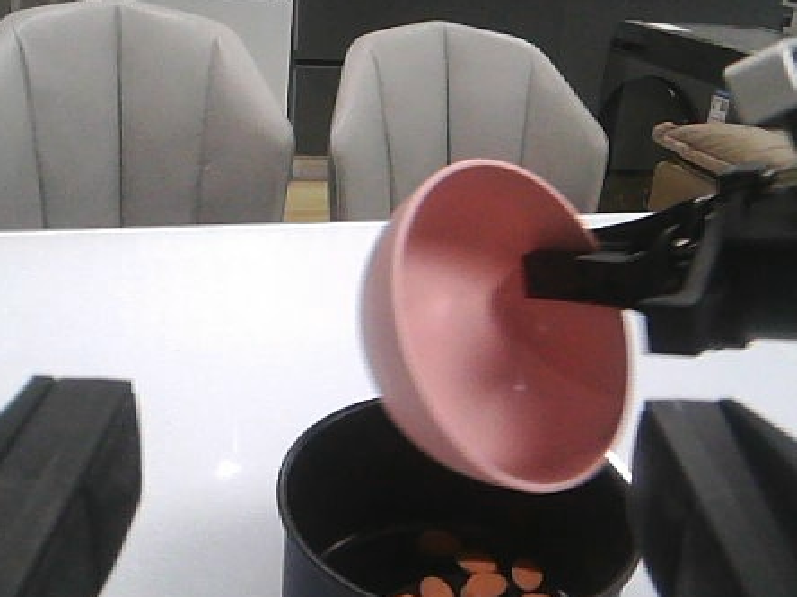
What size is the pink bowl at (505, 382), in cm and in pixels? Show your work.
Physical size ~ 12.9 cm
Edges: (438, 173), (546, 490)
Apparent size = sqrt((546 - 438)**2 + (490 - 173)**2) = 335 px
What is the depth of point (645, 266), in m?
0.36
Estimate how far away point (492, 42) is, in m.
1.48
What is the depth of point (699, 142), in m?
1.83
